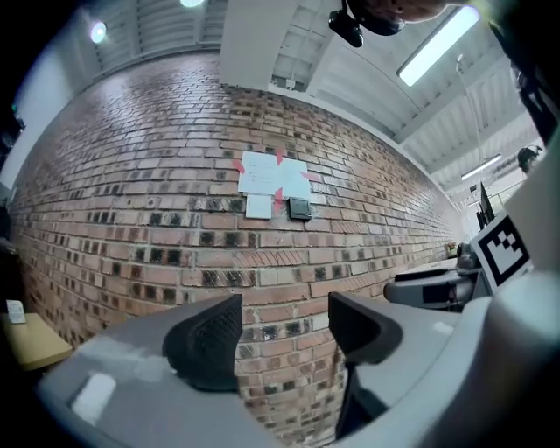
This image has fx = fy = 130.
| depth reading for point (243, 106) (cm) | 63.0 |
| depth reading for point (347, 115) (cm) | 104.1 |
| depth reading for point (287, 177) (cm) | 54.2 |
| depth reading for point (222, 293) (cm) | 35.3 |
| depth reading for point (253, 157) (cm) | 52.4 |
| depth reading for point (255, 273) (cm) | 39.9 |
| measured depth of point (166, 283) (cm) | 30.7 |
